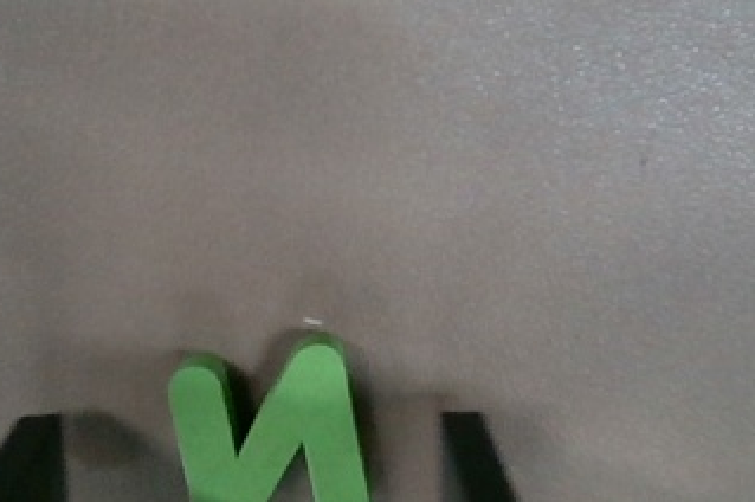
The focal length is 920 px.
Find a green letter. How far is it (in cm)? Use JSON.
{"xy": [308, 408], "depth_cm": 15.2}
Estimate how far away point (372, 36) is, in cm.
15.5
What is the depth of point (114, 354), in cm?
15.9
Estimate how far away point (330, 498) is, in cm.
15.3
